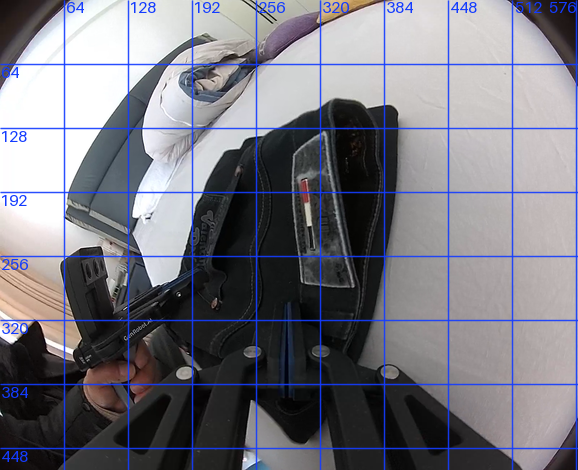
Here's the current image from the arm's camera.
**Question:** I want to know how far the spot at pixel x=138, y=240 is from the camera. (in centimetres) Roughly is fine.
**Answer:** 89 cm

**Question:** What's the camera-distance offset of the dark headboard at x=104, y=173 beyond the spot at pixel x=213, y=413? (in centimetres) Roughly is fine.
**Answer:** 100 cm

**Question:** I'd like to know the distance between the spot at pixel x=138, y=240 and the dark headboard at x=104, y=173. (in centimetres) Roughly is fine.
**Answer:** 71 cm

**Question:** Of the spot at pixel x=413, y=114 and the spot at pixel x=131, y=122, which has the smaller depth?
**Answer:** the spot at pixel x=413, y=114

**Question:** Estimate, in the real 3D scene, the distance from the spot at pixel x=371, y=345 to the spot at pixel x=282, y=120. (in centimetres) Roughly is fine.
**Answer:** 32 cm

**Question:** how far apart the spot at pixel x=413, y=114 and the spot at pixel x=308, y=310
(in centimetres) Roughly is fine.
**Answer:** 16 cm

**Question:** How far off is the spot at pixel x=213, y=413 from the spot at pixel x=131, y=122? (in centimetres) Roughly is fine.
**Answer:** 175 cm

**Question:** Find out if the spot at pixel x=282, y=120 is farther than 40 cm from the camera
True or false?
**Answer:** false

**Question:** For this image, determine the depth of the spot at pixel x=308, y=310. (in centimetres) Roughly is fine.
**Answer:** 12 cm

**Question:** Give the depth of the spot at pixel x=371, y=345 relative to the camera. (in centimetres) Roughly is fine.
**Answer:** 10 cm

